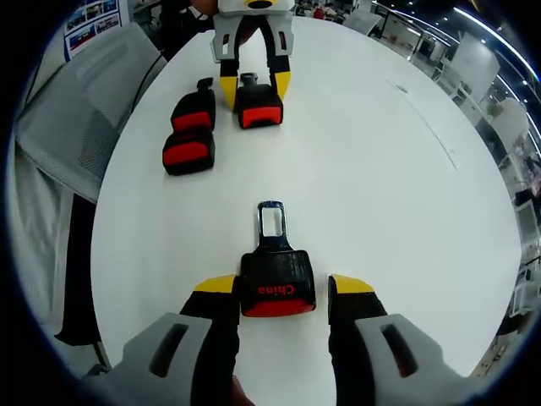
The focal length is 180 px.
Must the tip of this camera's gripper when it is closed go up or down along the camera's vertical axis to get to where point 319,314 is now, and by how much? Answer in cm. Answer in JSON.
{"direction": "down", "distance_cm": 2.7}

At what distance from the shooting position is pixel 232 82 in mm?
175

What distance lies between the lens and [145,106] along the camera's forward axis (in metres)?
0.225

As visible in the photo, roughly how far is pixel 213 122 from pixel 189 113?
0.031 metres

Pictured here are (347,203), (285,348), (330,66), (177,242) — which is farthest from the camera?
(330,66)

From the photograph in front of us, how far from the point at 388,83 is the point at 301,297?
1.807ft

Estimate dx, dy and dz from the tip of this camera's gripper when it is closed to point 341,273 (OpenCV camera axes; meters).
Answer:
(0.052, -0.002, 0.010)

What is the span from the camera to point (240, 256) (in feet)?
0.448

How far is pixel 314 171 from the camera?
0.593 ft

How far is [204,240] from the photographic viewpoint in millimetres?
139

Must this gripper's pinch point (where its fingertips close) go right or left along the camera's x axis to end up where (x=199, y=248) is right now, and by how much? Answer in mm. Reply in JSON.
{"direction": "left", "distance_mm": 67}

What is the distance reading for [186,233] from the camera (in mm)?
140

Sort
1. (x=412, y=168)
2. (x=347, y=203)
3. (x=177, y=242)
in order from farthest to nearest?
1. (x=412, y=168)
2. (x=347, y=203)
3. (x=177, y=242)

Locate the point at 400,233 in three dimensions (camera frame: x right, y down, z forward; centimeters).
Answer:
(13.4, 3.3, 15.7)

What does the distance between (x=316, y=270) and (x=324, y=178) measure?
0.092 meters

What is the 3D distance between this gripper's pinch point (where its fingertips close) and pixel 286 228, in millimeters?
45

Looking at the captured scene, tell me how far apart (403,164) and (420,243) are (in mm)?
115

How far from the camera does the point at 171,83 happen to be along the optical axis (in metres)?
0.262

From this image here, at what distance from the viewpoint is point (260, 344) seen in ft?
0.345

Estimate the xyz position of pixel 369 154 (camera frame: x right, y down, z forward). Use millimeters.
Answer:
(122, -62, 203)

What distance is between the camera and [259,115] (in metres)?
0.182

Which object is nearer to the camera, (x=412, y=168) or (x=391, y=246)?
(x=391, y=246)

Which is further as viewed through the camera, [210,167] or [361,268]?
[210,167]

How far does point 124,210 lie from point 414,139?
1.474 feet

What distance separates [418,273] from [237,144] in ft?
0.815

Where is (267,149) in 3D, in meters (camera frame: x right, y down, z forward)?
(-0.009, -0.058, 0.189)

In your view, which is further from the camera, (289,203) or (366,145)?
(366,145)
